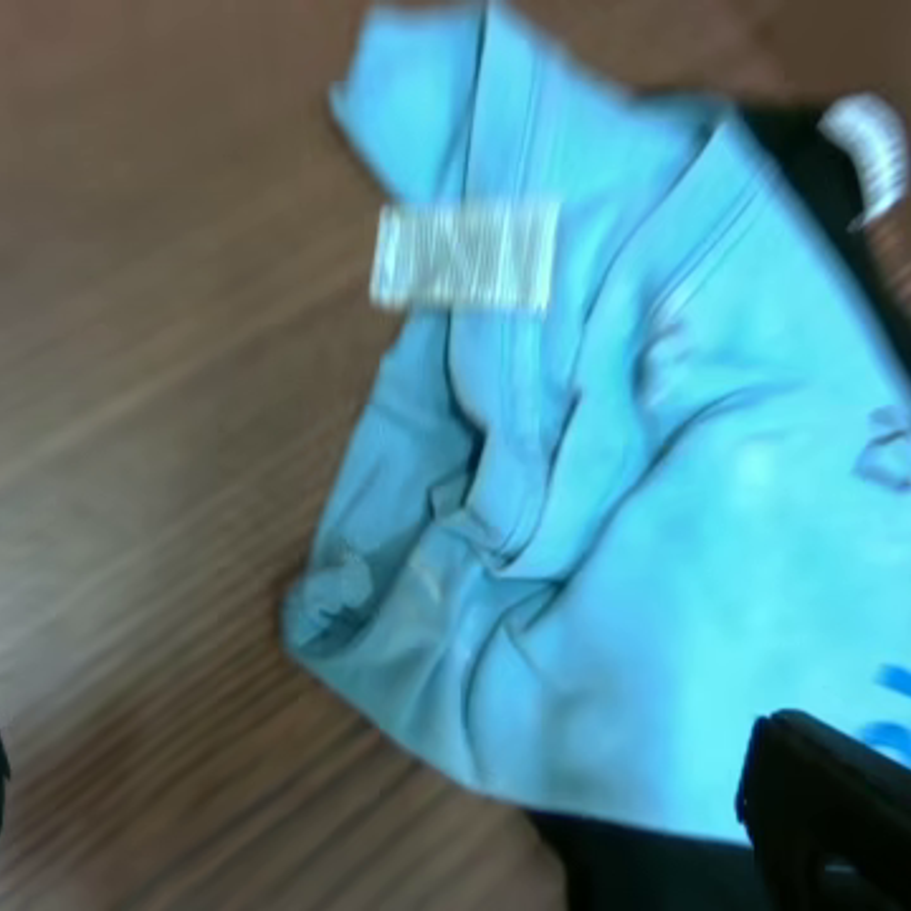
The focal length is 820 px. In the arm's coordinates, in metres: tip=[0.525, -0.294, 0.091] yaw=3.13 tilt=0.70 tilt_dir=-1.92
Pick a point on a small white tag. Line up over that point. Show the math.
Small white tag: pixel (461, 254)
Going straight down, the gripper lands at: (259, 700)
Error right in the image ≈ 0.046 m
Error up in the image ≈ 0.108 m
Image right, in the arm's axes = (cos(yaw), sin(yaw)) = (cos(3.13), sin(3.13)) = (-1.000, 0.012)
Image up, in the arm's axes = (-sin(yaw), cos(yaw)) = (-0.012, -1.000)
Move = error right × image right + error up × image up = 0.046 × (-1.000, 0.012) + 0.108 × (-0.012, -1.000) = (-0.047, -0.107) m
Target = tip + move = (0.525, -0.294) + (-0.047, -0.107) = (0.478, -0.401) m
Distance to move = √((-0.047)² + (-0.107)²) = 0.117 m
Already lined up (within 0.02 m)? 0.117 ≥ 0.02, so no
